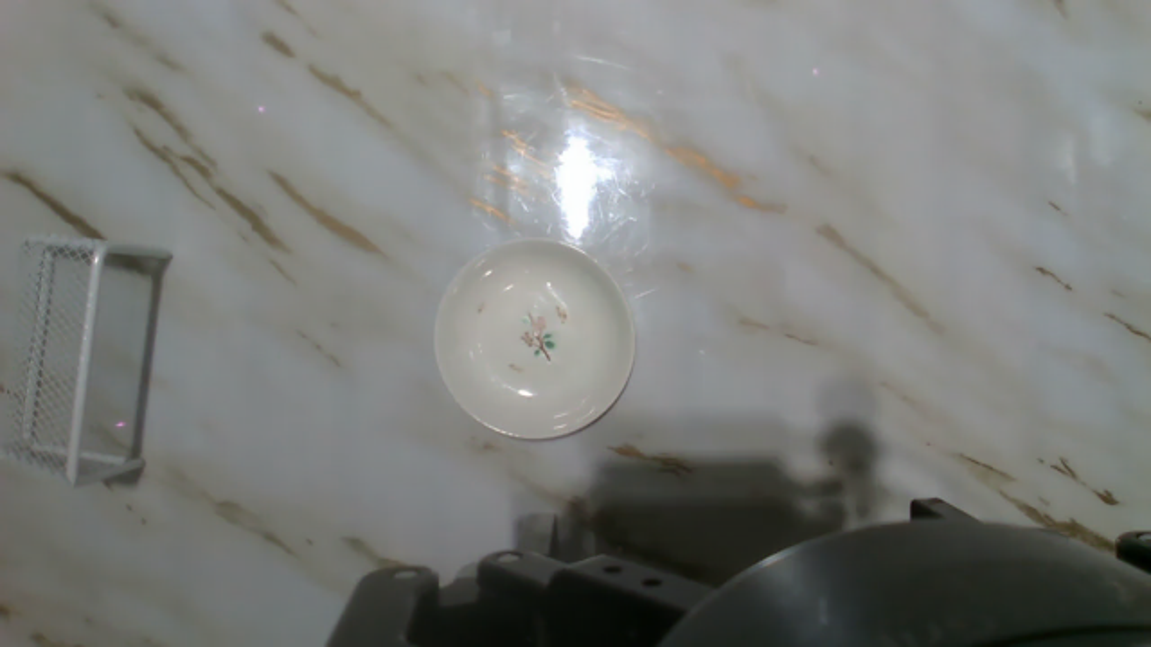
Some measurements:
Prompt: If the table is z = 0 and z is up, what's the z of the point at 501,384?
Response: It's 0.0 cm up.

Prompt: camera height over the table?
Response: The camera is at 42.8 cm.

